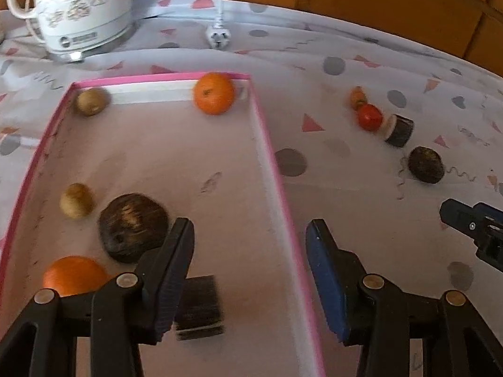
In a coordinate system for this image where y increases upward, would the dark round fruit seen at (134, 224) get a higher y value than the orange seen at (213, 91)?
No
Which appears later when sweeping across the photo from left to right, the dark round fruit seen at (134, 224) or the orange seen at (213, 91)?
The orange
If a hook dragged the dark round fruit seen at (134, 224) horizontally until it lined up with the picture's centre, would it move left or right?
Right
Suppose the gripper picks items starting from the bottom of the frame and working up. Which of the red fruit seen at (369, 116) or the dark round fruit seen at (134, 224) does it pick second?
The red fruit
For someone looking through this camera's viewfinder, is the red fruit seen at (369, 116) on their right or left?
Right
Is the claim 'the dark round fruit seen at (134, 224) is nearer the camera than the red fruit seen at (369, 116)' true?
Yes
